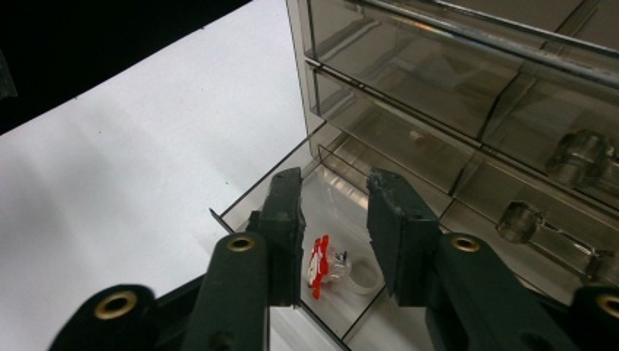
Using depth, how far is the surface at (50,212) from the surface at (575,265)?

approx. 0.259 meters

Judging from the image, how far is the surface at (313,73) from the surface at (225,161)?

approx. 0.090 meters

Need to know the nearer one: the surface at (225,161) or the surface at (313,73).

the surface at (313,73)

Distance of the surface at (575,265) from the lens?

approx. 0.097 meters

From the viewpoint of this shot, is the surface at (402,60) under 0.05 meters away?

nope

